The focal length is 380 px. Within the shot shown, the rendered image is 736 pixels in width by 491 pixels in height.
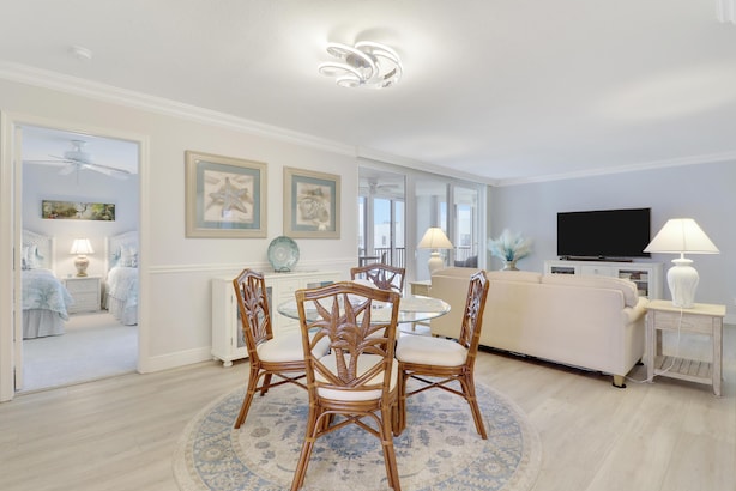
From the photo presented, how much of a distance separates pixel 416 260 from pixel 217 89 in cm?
383

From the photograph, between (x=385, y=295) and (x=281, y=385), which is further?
(x=281, y=385)

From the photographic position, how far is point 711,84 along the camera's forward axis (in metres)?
2.84

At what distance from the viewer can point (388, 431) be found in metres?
1.76

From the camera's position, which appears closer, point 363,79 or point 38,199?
point 363,79

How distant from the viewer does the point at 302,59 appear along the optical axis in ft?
8.22

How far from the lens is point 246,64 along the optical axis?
259 centimetres

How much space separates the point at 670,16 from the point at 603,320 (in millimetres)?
2043

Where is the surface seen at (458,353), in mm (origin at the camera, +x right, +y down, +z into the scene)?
(525, 627, 2199)

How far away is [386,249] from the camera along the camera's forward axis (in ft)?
19.2

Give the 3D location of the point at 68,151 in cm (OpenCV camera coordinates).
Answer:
(-379, -119, 493)

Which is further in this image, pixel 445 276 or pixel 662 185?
pixel 662 185

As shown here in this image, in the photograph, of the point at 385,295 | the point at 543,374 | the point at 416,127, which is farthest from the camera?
the point at 416,127

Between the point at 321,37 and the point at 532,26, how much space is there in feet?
3.88

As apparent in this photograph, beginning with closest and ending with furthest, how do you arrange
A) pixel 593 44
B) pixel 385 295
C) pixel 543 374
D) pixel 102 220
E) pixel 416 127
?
pixel 385 295
pixel 593 44
pixel 543 374
pixel 416 127
pixel 102 220

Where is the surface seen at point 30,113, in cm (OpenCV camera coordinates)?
(-238, -94, 275)

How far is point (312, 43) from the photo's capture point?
90.6 inches

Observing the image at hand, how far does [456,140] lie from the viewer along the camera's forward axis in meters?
4.52

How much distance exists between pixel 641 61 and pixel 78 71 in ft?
12.6

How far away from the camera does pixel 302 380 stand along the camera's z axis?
3096mm

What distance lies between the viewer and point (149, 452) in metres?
2.07

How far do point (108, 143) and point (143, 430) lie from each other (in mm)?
3785

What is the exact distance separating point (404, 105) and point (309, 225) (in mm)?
1762
